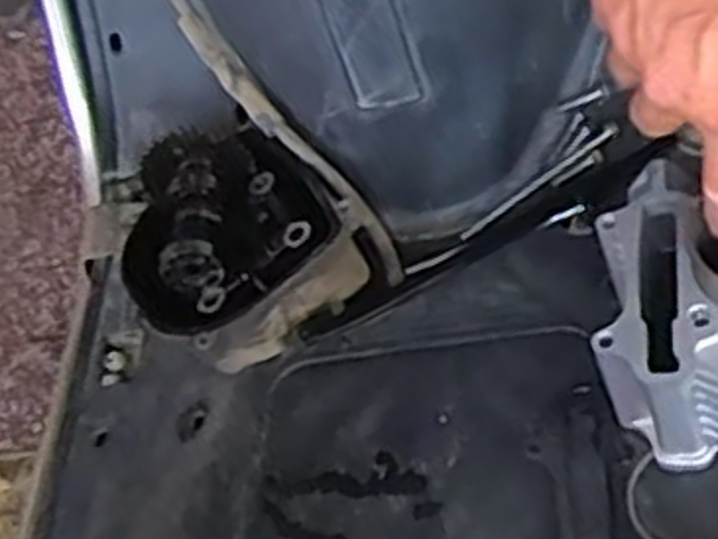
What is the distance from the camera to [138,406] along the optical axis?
2.090 ft

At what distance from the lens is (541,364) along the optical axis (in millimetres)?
571

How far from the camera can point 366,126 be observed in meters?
0.604

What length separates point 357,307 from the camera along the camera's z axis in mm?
604

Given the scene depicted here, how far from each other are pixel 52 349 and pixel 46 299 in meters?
0.043

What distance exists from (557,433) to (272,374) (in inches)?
6.03

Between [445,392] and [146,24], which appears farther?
[146,24]

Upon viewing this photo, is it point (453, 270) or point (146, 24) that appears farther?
point (146, 24)

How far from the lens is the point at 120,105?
724 millimetres

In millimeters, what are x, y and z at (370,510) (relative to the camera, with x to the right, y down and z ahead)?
(6, 111, 554)

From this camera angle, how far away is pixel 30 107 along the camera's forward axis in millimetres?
1062

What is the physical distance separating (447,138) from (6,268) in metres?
0.504

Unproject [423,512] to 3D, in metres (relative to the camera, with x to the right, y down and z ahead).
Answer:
(0.030, 0.111, 0.544)

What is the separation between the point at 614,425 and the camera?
1.773ft

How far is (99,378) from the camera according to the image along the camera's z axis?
2.161 feet

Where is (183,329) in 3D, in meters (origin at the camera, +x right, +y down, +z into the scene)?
(-0.084, 0.029, 0.583)

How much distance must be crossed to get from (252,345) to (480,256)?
0.403 feet

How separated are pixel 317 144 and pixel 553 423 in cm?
19.3

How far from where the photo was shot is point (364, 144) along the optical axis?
613 millimetres

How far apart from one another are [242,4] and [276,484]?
23.4 cm
